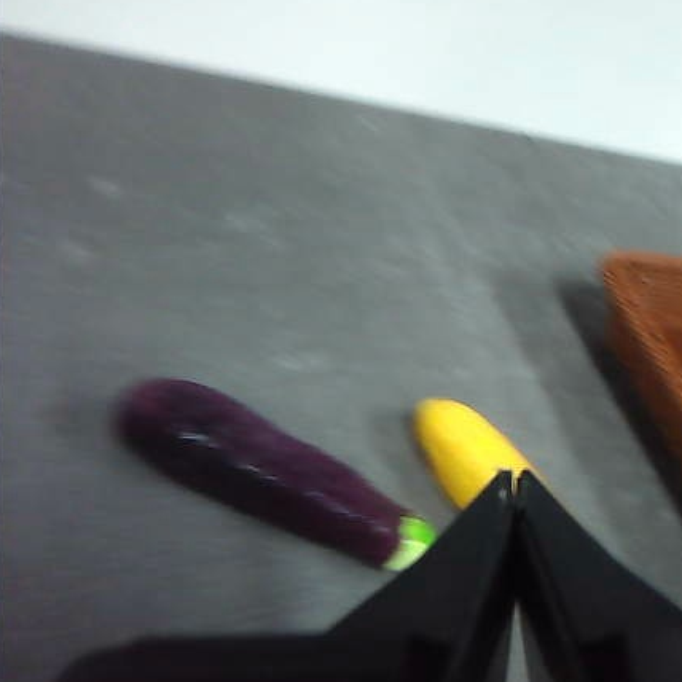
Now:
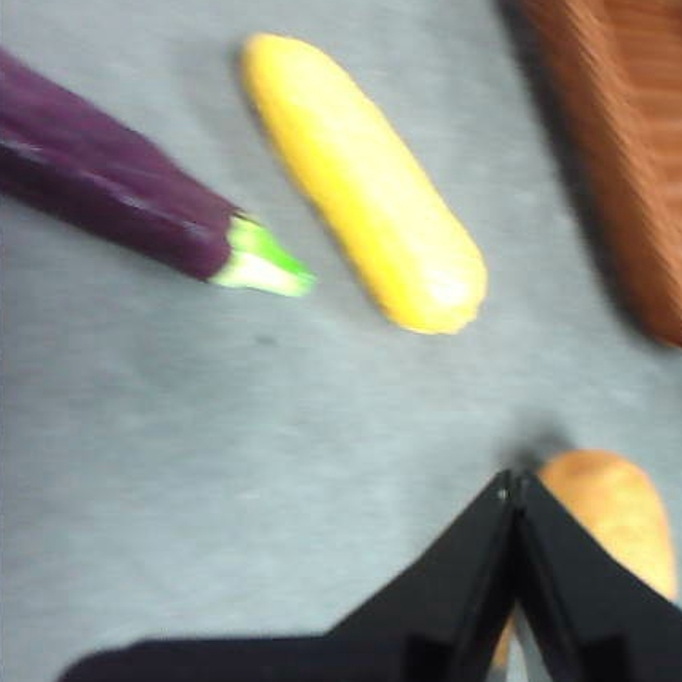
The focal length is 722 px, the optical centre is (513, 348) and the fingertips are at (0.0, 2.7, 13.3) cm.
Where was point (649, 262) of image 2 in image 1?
out of view
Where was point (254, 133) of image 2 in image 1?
[419, 465]
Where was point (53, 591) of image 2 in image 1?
out of view
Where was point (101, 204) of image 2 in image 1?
[317, 514]
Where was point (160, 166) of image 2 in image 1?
[358, 485]
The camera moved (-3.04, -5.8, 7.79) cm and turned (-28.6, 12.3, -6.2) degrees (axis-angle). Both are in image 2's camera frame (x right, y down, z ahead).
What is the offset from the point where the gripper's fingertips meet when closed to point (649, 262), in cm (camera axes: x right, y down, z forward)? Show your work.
In image 1: out of view, so can't triangulate
Estimated depth ≈ 37.8 cm
Right of the camera = (x − centre x) × depth / focal length = (649 − 513) × 37.8 / 722 = 7.1 cm
Down from the camera = (y − centre y) × depth / focal length = (262 − 348) × 37.8 / 722 = -4.5 cm
Offset = (right, down, depth) − fingertips = (7.1, -4.5, 37.8) − (0.0, 2.7, 13.3) = (7.1, -7.2, 24.5) cm
If I closed now, would that point be between the fingertips? no
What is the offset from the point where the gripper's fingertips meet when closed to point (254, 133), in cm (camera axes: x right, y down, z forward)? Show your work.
In image 1: (419, 465)
Lens distortion: small
Corrected for the turn = (419, 465) rotated by (28.6, -12.3, 6.2) degrees = (249, 67)
Disparity in y = 67 − 133 = -66 px
Pixels from centre = 67 − 348 = -281 px
Depth = (focal length × move down − pixels from centre × move ahead) / disparity = (722 × (-5.8) − (-281) × 7.79) / (-66) = (-4187.6 − (-2188.99)) / (-66) = -1998.61 / (-66) = 30.3 cm
Right of the camera = (x − centre x) × depth / focal length = (254 − 513) × 30.3 / 722 = -10.9 cm
Down from the camera = (y − centre y) × depth / focal length = (133 − 348) × 30.3 / 722 = -9.0 cm
Offset = (right, down, depth) − fingertips = (-10.9, -9.0, 30.3) − (0.0, 2.7, 13.3) = (-10.9, -11.7, 17.0) cm
If I closed now, would that point be between the fingertips? no
